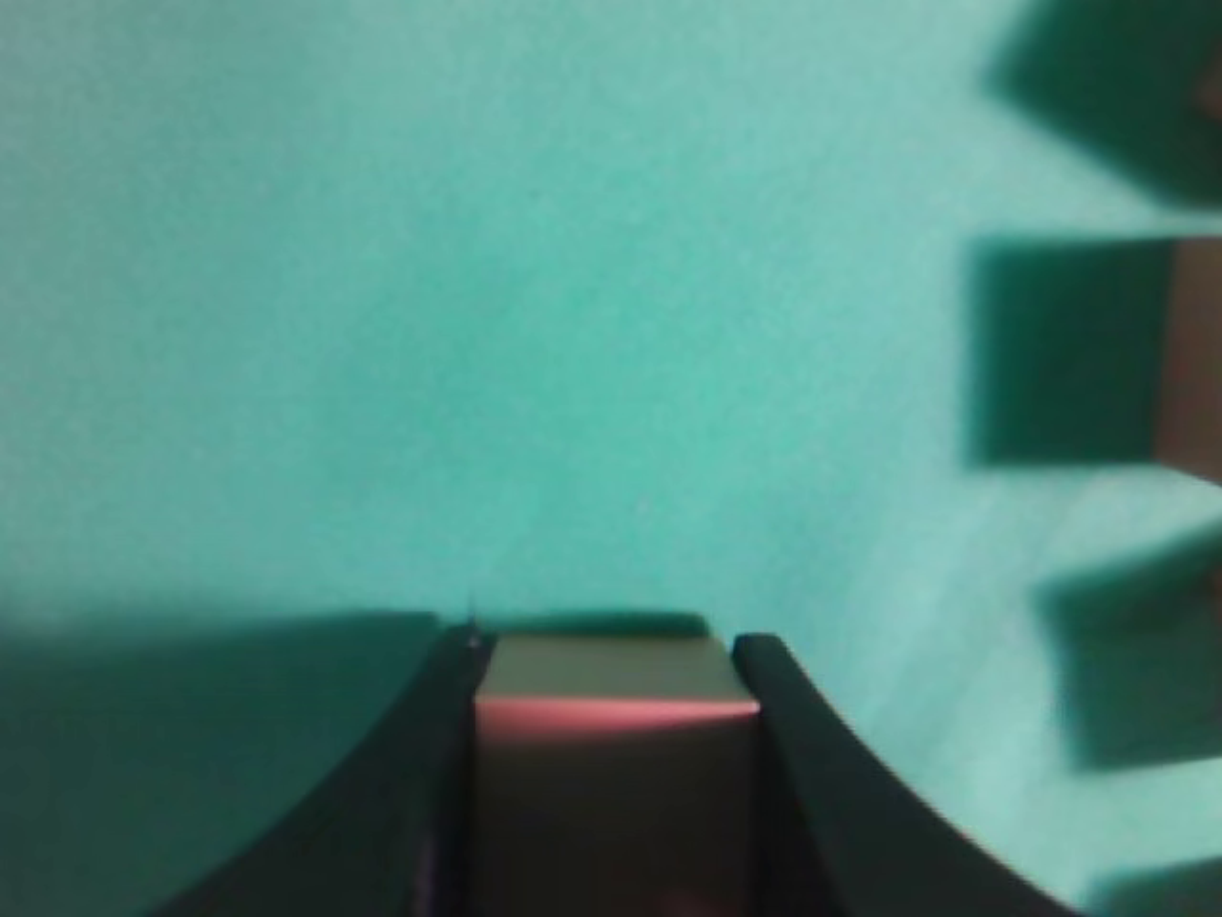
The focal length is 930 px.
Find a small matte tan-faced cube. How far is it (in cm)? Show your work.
Location: (1190, 402)
Endpoints: (1188, 239), (1188, 472)
Span in pixels = 472 - 239 = 233 px
Physical span ≈ 3.0 cm
Distance = focal length * physical span / span in pixels = 930 * 3.0 / 233 = 12.0 cm
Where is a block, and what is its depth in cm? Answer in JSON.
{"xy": [613, 740], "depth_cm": 9.3}
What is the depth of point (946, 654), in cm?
13.0
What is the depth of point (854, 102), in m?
0.12
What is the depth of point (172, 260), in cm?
11.7
